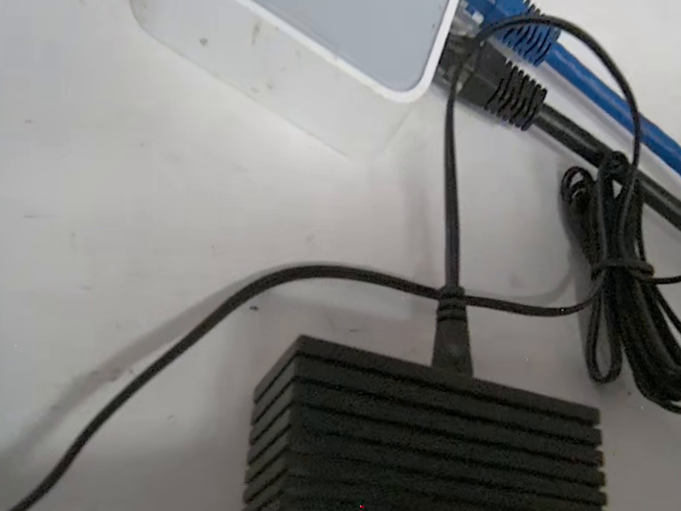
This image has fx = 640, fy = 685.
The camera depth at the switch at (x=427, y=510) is 102 millimeters.
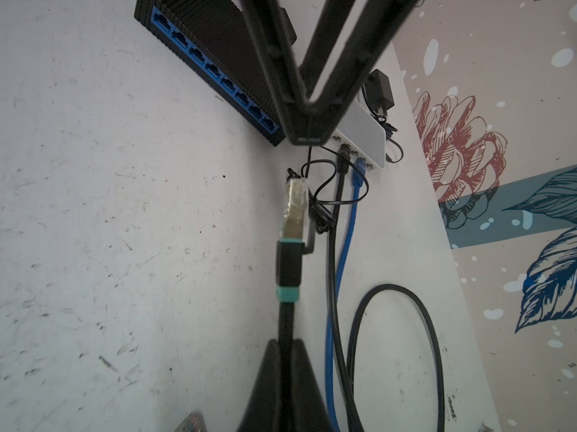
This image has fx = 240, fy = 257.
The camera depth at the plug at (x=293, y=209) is 90 millimeters.
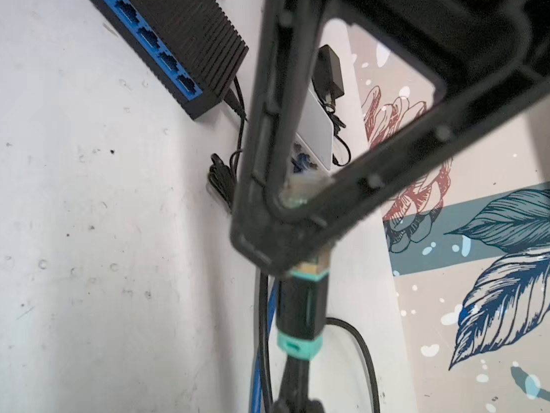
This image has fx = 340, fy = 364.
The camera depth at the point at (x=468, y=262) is 485 millimeters.
